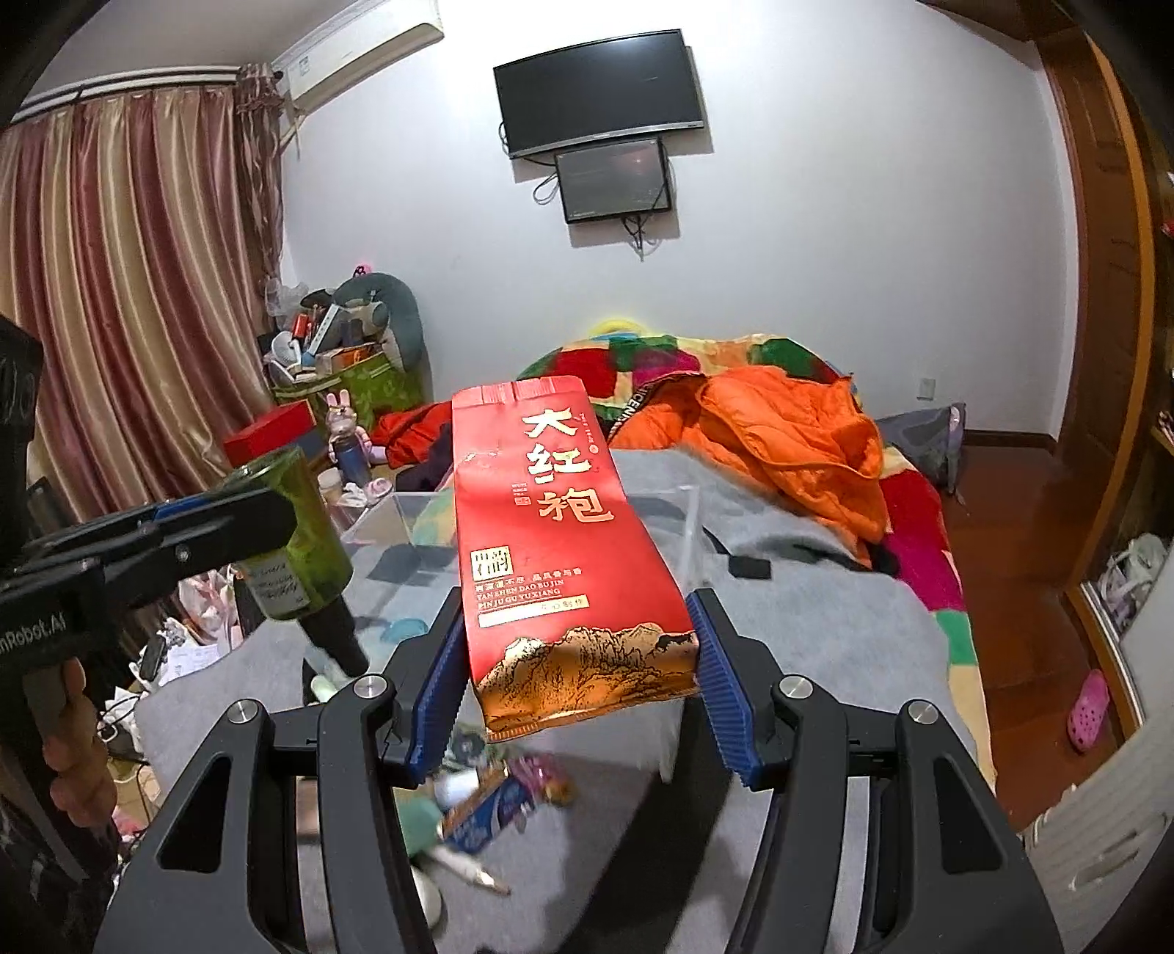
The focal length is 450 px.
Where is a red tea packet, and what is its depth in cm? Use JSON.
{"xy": [551, 529], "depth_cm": 12.6}
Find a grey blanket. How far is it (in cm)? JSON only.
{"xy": [808, 624], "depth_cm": 25.1}
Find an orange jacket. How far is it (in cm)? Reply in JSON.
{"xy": [793, 434], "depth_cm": 50.2}
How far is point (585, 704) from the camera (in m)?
0.10
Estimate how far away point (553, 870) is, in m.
0.15
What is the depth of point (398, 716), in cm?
6.9
